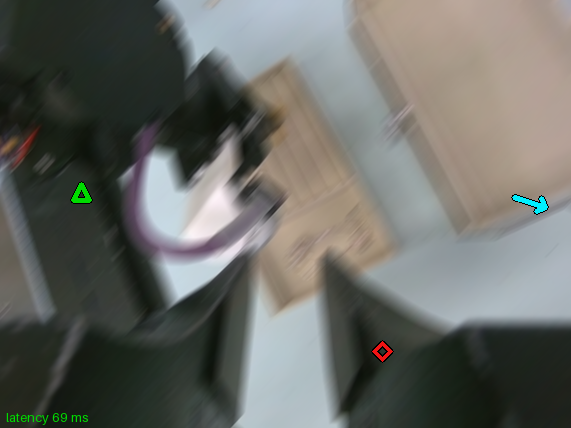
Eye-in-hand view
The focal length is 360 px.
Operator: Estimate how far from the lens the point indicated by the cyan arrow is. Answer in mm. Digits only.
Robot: 257
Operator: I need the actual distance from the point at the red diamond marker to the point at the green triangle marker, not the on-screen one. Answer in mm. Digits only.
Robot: 476
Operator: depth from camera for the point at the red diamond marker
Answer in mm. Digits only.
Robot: 50
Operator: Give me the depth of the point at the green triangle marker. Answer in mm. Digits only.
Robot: 442
